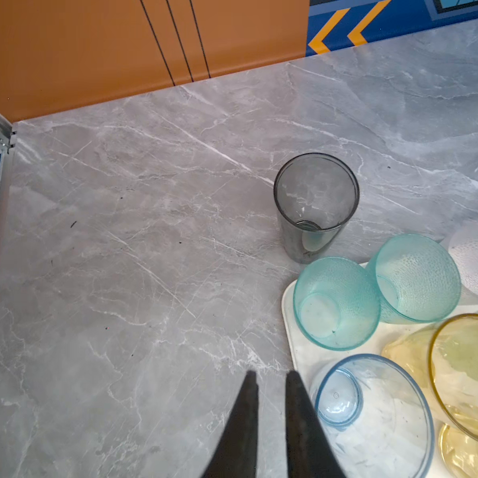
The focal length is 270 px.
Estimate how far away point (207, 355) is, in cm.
34.1
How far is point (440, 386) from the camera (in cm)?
20.2
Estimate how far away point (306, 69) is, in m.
0.522
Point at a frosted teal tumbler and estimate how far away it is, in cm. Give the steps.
Pixel: (413, 269)
Edges: (378, 288), (456, 267)
Apparent size = √((456 - 378)² + (288 - 267)²) = 81 px
Physical size ≈ 7.7 cm
Distance from the camera = focal length × physical size / apparent size = 270 × 7.7 / 81 = 25.7 cm
